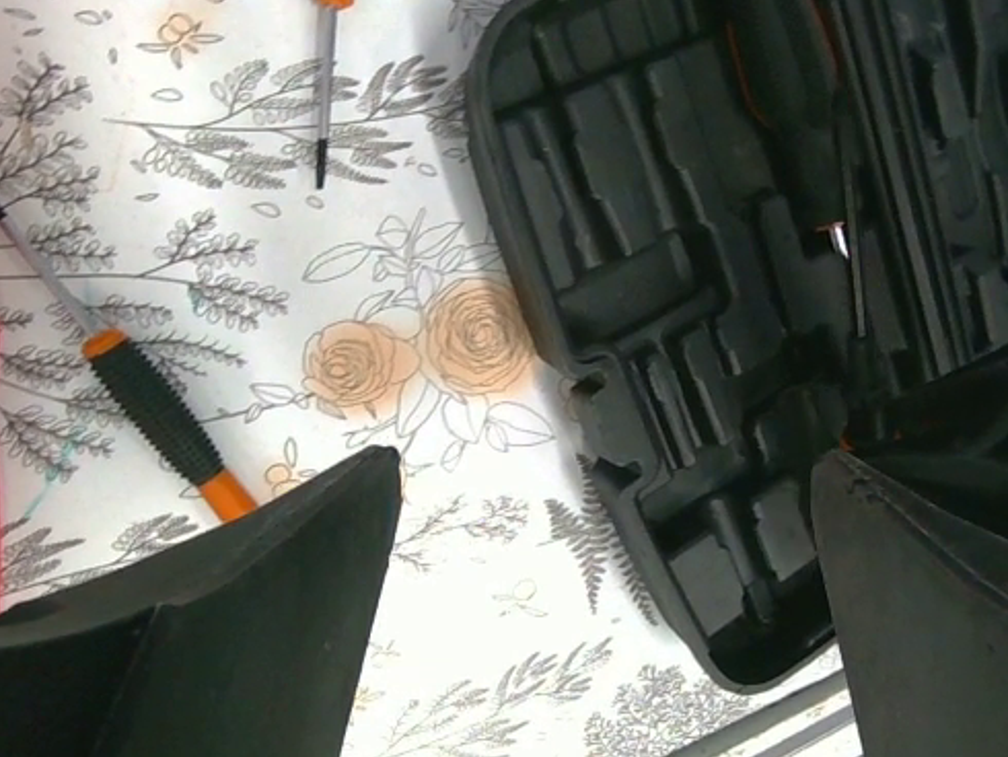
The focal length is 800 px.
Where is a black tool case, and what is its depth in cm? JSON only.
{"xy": [673, 286], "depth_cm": 27.3}
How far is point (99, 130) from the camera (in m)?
0.20
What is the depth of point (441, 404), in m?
0.25
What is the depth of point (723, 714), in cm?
32.9
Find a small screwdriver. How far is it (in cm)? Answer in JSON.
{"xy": [784, 50], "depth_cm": 25.8}
